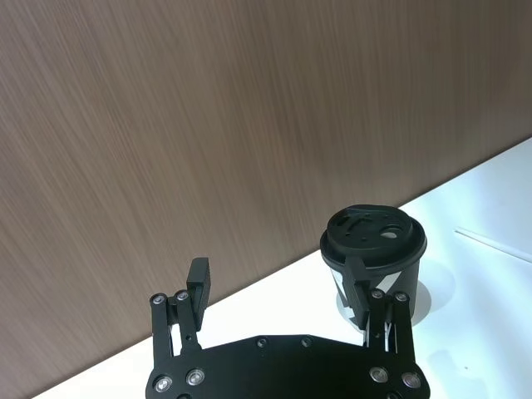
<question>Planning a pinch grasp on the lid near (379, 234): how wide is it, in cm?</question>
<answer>8.7 cm</answer>
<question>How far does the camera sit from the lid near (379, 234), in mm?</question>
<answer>276 mm</answer>
